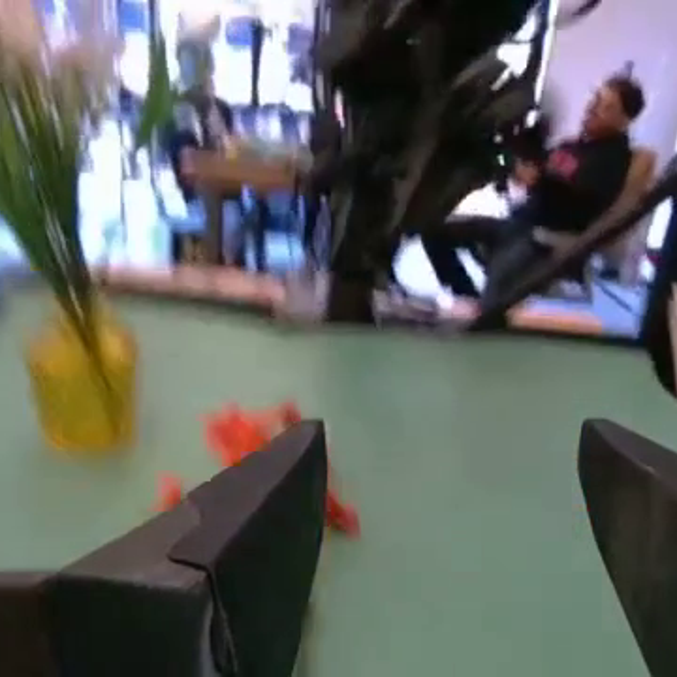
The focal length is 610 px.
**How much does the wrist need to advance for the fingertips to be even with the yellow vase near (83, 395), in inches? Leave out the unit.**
10.9

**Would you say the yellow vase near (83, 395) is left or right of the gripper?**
left

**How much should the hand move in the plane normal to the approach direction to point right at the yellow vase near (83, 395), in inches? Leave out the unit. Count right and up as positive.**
-8.8, -4.7

